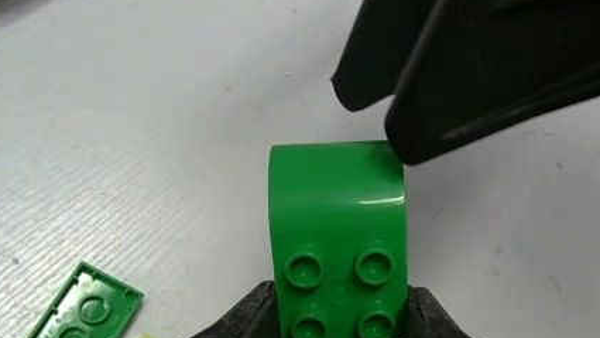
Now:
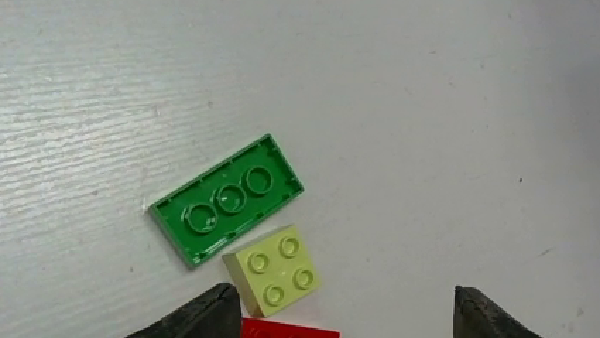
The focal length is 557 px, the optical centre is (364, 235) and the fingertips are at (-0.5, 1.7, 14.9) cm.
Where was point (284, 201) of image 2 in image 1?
[130, 314]
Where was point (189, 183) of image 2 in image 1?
out of view
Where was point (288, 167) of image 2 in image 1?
[117, 281]
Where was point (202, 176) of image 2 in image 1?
[32, 334]
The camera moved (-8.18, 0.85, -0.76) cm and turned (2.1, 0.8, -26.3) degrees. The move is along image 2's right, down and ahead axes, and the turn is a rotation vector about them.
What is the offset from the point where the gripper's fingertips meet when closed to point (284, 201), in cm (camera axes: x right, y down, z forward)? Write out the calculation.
Match in image 1: (130, 314)
Lens distortion: small
Corrected for the turn = (130, 314) rotated by (-2.1, -0.8, 26.3) degrees = (105, 220)
Shift in x = 105 − 284 = -179 px
Pixels from centre = 105 − 364 = -259 px
Depth = (focal length × move right − pixels from centre × move ahead) / shift = (557 × (-8.18) − (-259) × (-0.76)) / (-179) = (-4556.26 − 196.84) / (-179) = -4753.1 / (-179) = 26.6 cm
Right of the camera = (x − centre x) × depth / focal length = (284 − 364) × 26.6 / 557 = -3.8 cm
Down from the camera = (y − centre y) × depth / focal length = (201 − 235) × 26.6 / 557 = -1.6 cm
Offset = (right, down, depth) − fingertips = (-3.8, -1.6, 26.6) − (-0.5, 1.7, 14.9) = (-3.3, -3.3, 11.7) cm
Between the fingers? no
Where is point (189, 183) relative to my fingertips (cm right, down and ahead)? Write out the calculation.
Match in image 1: out of view, so can't triangulate
Estimated depth ≈ 23.6 cm
Right of the camera = (x − centre x) × depth / focal length = (189 − 364) × 23.6 / 557 = -7.4 cm
Down from the camera = (y − centre y) × depth / focal length = (183 − 235) × 23.6 / 557 = -2.2 cm
Offset = (right, down, depth) − fingertips = (-7.4, -2.2, 23.6) − (-0.5, 1.7, 14.9) = (-6.9, -3.9, 8.7) cm
Between the fingers? no
